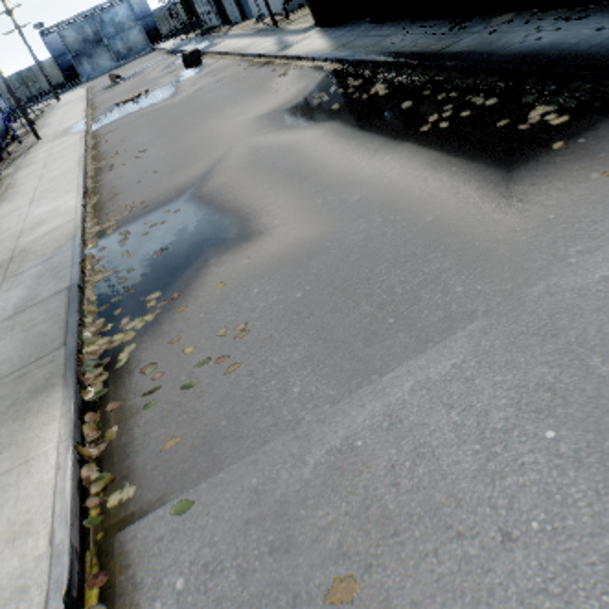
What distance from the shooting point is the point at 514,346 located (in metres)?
4.64

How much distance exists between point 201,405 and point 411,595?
2.56 metres

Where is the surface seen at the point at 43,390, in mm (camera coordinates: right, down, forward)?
(-2803, 876, 6368)

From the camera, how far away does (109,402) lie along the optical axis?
20.0 feet

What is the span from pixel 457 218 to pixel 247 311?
98.3 inches

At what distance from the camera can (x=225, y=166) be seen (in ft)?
37.5

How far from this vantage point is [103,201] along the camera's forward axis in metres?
12.8

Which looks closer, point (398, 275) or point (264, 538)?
point (264, 538)

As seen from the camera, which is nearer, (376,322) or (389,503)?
(389,503)

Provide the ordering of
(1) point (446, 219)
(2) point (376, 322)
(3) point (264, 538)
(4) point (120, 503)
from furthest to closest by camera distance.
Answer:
1. (1) point (446, 219)
2. (2) point (376, 322)
3. (4) point (120, 503)
4. (3) point (264, 538)

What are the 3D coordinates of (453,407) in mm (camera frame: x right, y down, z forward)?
(1026, 671, 4400)

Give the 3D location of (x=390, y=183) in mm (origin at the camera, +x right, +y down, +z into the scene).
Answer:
(1147, -1671, 7822)

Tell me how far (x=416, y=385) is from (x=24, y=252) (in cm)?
906

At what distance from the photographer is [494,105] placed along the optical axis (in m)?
8.68

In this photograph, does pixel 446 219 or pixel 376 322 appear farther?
pixel 446 219

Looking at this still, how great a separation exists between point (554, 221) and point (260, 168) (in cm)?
597

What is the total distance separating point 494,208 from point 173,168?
27.9 feet

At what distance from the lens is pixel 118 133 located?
20.1m

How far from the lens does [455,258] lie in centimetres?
585

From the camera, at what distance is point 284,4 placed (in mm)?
27577

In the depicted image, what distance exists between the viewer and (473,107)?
8.93 metres

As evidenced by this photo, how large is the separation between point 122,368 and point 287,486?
9.51 ft

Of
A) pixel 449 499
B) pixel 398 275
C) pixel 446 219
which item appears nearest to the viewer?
pixel 449 499
